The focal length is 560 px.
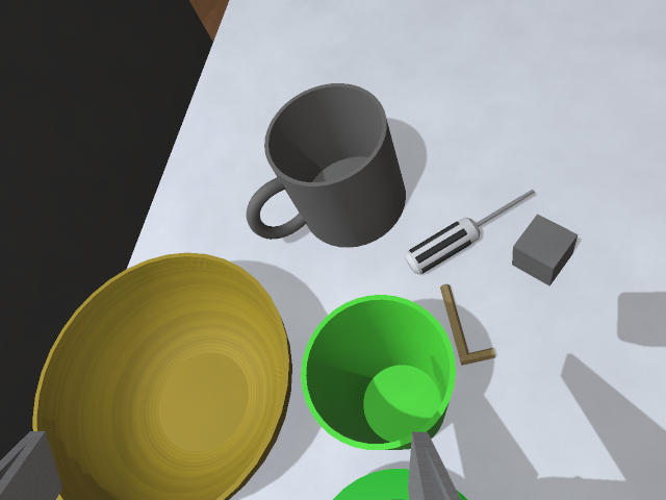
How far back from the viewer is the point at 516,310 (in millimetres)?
385

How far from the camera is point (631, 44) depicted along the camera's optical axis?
45.8 centimetres

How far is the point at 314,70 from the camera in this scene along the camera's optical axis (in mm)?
537

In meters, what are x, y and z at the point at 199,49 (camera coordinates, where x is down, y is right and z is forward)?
(-0.353, -0.236, 0.986)

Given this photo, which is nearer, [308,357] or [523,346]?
[308,357]

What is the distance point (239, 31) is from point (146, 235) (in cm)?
24.5

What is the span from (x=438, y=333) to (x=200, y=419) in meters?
0.202

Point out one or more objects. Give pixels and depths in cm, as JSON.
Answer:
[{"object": "hex key", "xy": [459, 331], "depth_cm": 38.2}, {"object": "screwdriver", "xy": [450, 241], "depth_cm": 39.9}, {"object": "block", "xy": [543, 249], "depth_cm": 36.9}, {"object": "bowl", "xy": [167, 383], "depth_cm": 42.4}, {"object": "mug", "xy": [327, 151], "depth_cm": 46.1}, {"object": "cup", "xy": [379, 373], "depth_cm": 38.6}]

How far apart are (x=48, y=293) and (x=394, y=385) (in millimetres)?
520

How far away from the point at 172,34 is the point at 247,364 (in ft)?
2.258

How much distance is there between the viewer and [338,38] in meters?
0.548

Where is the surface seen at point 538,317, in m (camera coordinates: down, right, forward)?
(0.045, 0.139, 0.379)

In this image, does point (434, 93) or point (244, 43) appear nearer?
point (434, 93)

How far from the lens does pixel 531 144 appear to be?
440mm

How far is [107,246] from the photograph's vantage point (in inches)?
31.61

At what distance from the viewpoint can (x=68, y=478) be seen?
0.355 metres

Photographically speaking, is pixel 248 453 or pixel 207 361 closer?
pixel 248 453

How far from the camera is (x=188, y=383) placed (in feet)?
1.376
